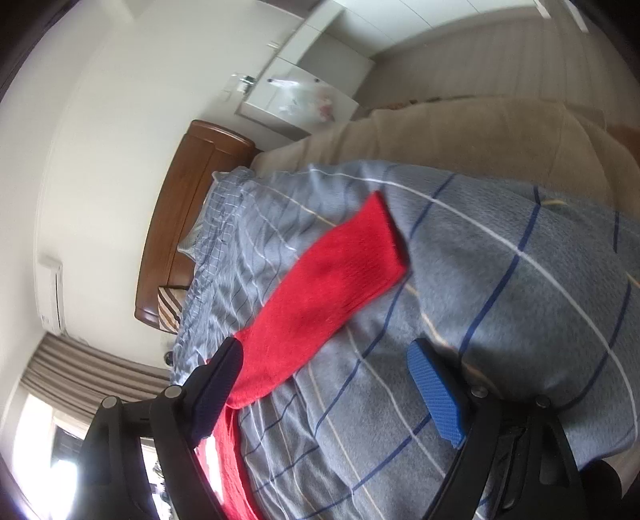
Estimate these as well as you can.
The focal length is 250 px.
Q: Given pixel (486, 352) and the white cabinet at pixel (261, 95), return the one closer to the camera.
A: Pixel (486, 352), by the look of it.
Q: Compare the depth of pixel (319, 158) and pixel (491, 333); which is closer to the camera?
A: Pixel (491, 333) is in front.
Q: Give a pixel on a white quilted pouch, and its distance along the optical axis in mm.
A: I don't see any white quilted pouch in this image.
